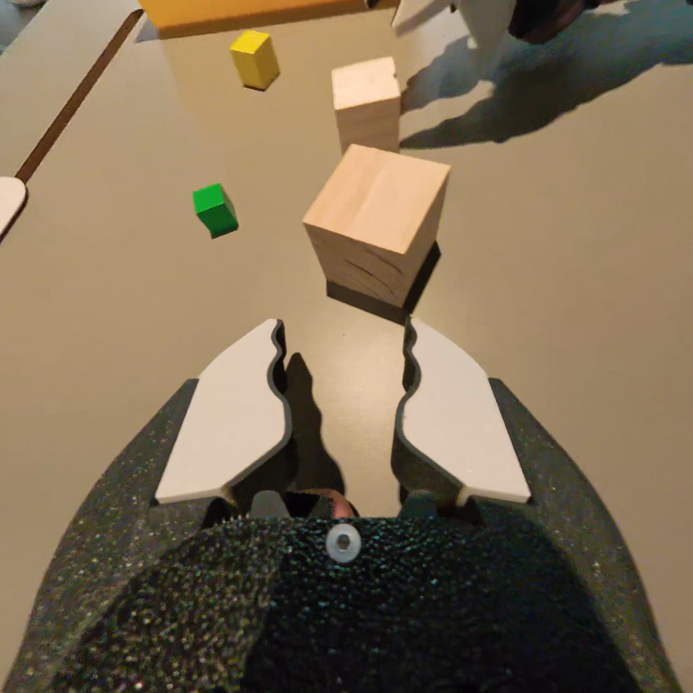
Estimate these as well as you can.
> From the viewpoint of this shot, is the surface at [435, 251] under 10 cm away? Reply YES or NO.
NO
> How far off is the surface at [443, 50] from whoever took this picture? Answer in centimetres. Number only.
23.5
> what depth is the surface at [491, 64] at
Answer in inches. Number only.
8.7
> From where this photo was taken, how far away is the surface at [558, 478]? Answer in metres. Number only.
0.065
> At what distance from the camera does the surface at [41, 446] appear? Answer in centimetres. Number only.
17.0
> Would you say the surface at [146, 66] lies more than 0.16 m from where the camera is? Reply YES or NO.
YES
